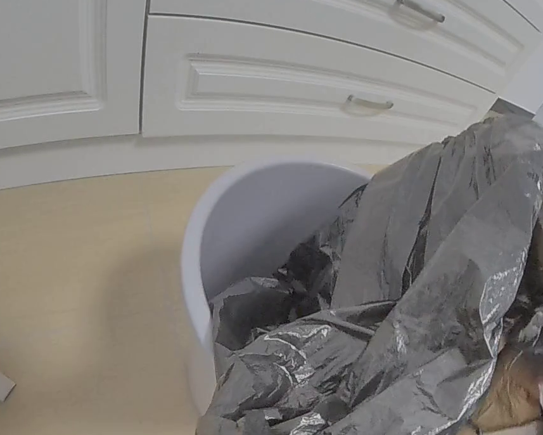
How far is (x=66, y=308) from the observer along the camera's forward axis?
0.350m

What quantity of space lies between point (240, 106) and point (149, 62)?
0.527 ft

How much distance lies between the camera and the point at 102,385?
0.997 feet

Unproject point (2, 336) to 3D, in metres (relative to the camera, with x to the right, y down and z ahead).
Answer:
(-0.320, 0.129, 0.298)

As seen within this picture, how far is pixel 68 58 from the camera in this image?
34.7 cm

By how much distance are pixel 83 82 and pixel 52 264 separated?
0.245 metres

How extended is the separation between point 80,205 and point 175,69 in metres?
0.246

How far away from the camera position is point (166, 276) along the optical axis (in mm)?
426

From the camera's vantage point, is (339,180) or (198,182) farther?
(198,182)

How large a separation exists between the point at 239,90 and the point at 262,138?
4.51 inches

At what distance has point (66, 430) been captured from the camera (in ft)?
0.848

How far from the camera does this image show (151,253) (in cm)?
44.2

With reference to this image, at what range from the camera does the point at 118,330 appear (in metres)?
0.354

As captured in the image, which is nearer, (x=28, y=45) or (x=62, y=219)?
(x=28, y=45)

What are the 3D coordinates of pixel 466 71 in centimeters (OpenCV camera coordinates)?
(40.8, -31.9, 62.1)

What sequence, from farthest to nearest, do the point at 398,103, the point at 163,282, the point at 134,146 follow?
1. the point at 398,103
2. the point at 134,146
3. the point at 163,282

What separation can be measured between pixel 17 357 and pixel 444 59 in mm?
831

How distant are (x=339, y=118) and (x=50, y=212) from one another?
52.2 cm

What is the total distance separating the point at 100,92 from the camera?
40.1cm

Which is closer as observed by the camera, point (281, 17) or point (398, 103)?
point (281, 17)

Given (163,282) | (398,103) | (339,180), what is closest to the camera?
(339,180)

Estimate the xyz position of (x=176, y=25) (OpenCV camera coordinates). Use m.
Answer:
(-0.114, -0.244, 0.378)

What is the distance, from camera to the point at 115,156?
0.494 meters
